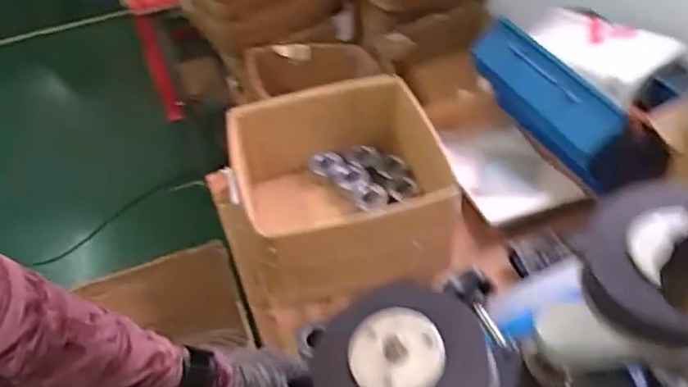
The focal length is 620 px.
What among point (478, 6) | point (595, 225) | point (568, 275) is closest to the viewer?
point (595, 225)

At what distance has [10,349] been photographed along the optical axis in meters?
0.41

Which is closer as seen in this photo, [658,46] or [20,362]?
[20,362]

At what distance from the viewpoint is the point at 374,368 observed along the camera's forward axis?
1.520 ft

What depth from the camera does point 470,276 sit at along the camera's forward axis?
67.6 centimetres

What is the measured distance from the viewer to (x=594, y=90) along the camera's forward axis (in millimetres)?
1016

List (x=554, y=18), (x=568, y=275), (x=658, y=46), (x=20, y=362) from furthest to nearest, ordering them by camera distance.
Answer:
(x=554, y=18) → (x=658, y=46) → (x=568, y=275) → (x=20, y=362)

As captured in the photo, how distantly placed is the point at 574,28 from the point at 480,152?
0.941 feet

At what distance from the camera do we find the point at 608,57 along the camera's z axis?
1.11m

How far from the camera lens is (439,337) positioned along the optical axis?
1.526ft

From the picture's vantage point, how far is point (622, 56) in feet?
3.56

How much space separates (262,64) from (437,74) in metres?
0.44

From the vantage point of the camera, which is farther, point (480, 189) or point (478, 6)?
point (478, 6)

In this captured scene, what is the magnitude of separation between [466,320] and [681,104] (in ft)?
2.17

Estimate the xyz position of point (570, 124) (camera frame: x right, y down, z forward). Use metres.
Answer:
(0.385, -0.118, 1.055)

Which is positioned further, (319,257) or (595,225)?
(319,257)

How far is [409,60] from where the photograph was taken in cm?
158.9

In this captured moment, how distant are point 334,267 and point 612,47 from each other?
63.7 cm

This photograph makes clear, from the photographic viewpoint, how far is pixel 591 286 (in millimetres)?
484

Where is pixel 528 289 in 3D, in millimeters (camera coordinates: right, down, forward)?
(227, 117, 763)

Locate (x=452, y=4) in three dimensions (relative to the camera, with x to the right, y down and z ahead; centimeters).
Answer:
(25.7, -44.7, 147.3)

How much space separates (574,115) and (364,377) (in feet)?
2.43

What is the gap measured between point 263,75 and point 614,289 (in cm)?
119.0
